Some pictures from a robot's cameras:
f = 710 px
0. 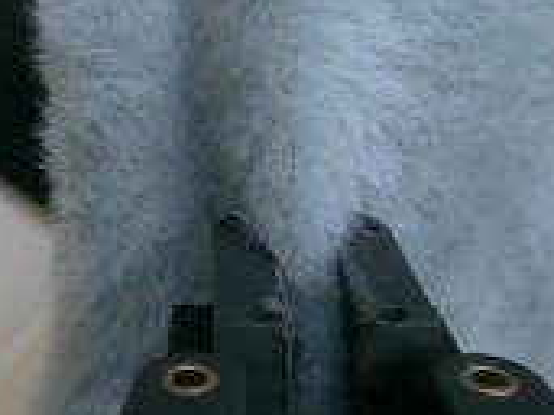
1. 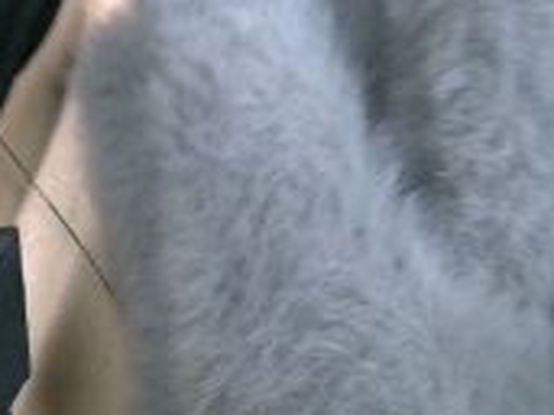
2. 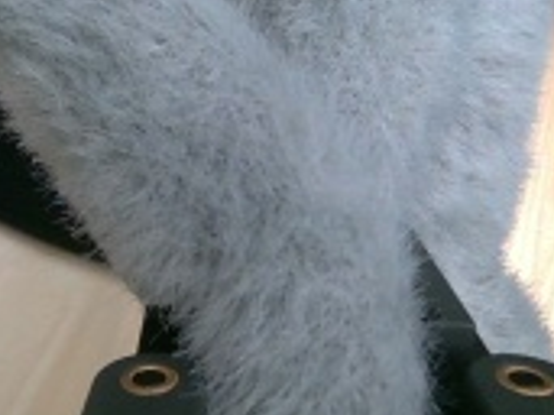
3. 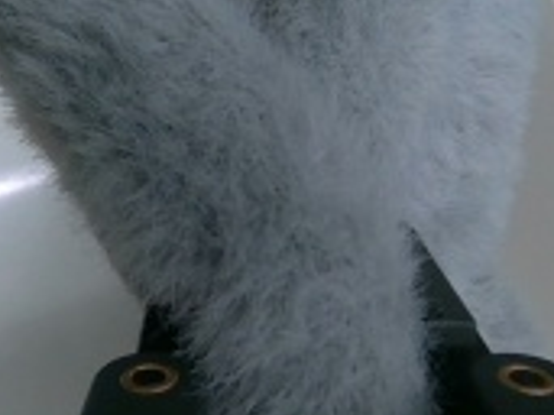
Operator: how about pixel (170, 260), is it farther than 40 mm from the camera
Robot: Yes.
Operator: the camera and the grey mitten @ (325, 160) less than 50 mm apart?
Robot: No.
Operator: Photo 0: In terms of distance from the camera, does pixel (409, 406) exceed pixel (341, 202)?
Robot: No.
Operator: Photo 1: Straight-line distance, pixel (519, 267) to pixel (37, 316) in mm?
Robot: 76
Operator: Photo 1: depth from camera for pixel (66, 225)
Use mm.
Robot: 121
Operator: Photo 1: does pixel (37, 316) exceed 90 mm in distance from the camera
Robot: Yes.
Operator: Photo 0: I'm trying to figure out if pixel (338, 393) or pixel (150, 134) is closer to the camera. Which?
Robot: pixel (338, 393)
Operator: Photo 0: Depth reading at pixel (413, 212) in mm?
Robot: 120
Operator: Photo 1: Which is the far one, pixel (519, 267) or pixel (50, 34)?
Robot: pixel (50, 34)
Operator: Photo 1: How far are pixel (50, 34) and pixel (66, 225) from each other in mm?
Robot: 37
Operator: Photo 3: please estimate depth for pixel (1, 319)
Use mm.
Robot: 186
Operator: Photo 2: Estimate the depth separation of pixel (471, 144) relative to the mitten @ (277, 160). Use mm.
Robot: 45
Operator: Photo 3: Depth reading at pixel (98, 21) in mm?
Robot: 79
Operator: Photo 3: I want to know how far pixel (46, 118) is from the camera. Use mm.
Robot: 80
